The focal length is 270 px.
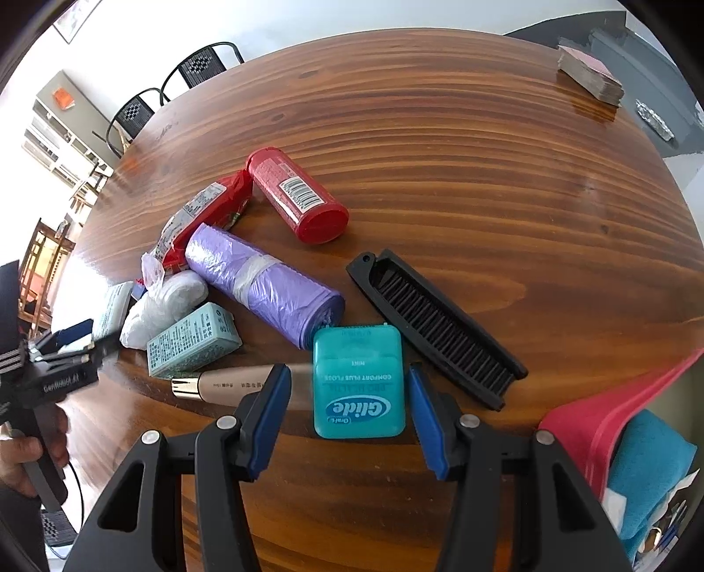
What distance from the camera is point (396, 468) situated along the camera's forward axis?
11.2 centimetres

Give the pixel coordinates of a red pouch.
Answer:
(616, 422)

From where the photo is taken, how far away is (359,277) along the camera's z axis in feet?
0.430

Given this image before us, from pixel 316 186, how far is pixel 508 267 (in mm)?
118

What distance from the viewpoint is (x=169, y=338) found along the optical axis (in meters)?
0.137

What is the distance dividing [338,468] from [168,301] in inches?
5.31

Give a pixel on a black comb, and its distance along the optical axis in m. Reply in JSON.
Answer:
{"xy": [435, 328], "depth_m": 0.117}

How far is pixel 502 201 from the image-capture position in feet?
0.472

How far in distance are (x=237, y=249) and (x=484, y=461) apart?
0.473 ft

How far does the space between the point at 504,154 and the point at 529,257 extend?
0.089 meters

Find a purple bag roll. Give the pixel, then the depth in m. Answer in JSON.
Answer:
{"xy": [268, 286], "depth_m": 0.125}

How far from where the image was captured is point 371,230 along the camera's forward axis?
15.8 centimetres

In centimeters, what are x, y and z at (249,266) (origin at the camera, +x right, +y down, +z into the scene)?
(-5.0, -1.7, 13.1)

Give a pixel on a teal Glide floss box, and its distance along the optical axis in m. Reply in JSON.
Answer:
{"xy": [359, 383], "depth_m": 0.107}

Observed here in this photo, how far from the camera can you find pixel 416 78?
0.210 metres

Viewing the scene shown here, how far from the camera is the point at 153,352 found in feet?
0.454

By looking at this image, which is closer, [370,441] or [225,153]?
[370,441]

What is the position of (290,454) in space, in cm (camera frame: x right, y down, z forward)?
(-3.1, 8.3, 12.6)

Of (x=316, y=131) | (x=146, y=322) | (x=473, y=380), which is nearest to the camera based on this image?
(x=473, y=380)

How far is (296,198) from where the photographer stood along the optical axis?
0.140m

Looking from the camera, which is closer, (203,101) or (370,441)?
(370,441)
